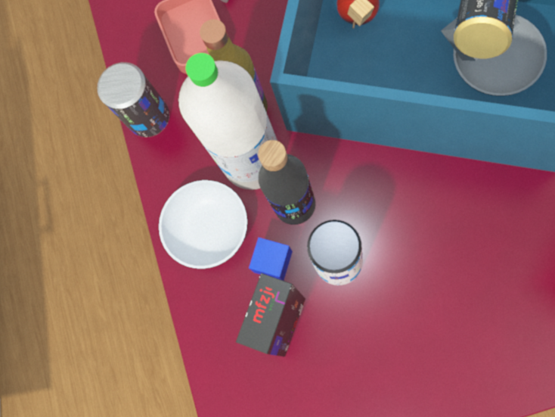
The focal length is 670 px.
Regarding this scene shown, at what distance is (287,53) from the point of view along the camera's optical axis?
82.2cm

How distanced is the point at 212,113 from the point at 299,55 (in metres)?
0.231

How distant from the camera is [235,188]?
967 mm

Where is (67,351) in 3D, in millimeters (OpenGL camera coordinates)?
(-553, -376, -1776)

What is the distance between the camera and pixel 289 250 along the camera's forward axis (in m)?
0.910

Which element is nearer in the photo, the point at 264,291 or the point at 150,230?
the point at 264,291

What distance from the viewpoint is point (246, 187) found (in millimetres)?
954

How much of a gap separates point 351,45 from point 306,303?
383 mm

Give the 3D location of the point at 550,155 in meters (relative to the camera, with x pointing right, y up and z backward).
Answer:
(0.349, 0.068, -0.856)

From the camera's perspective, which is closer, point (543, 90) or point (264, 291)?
point (264, 291)

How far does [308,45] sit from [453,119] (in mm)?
255

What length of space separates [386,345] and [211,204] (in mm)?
312

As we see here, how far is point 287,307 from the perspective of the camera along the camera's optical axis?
30.74 inches

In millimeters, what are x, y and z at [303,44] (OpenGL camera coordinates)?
(36, 224, -917)

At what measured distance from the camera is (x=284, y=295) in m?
0.755

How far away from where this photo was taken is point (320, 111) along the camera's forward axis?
2.869 ft

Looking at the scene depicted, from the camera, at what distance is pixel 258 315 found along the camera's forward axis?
0.754 meters

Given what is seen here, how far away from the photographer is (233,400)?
2.947 ft

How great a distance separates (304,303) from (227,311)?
10.6 centimetres

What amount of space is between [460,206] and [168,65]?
480 mm
